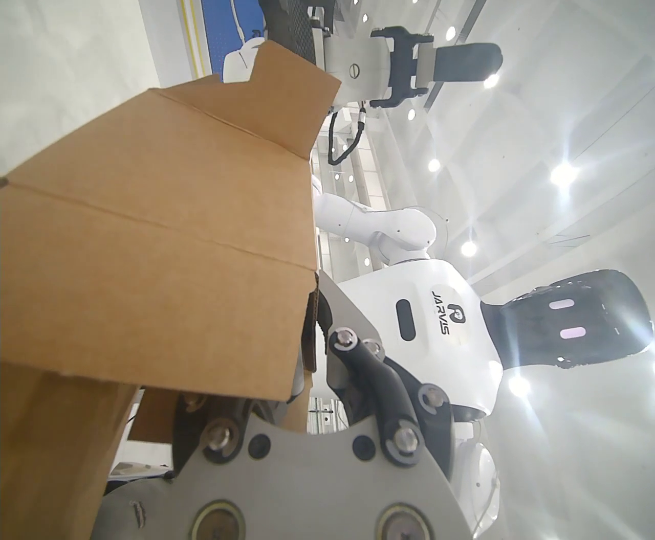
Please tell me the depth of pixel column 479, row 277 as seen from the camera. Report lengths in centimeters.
426.5 centimeters
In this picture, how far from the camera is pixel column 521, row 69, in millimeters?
3395 millimeters
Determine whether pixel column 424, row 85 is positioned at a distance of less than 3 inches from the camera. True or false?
False
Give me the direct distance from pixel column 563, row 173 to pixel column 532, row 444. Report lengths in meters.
3.898 meters
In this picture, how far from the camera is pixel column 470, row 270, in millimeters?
4481 millimeters
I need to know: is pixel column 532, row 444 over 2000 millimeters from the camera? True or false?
True
